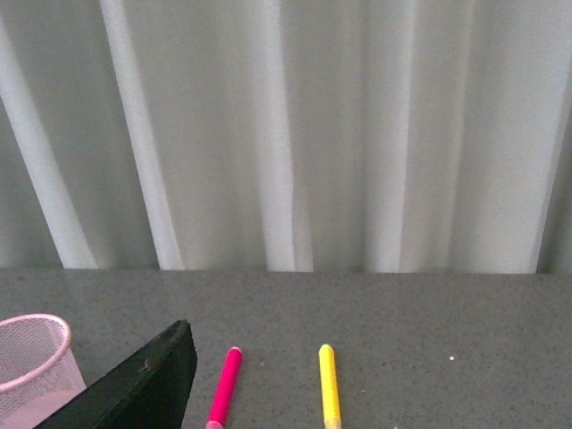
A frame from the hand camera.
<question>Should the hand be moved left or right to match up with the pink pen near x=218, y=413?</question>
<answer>Easy: left.</answer>
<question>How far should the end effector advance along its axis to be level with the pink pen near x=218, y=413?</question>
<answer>0.209 meters from the fingertips.</answer>
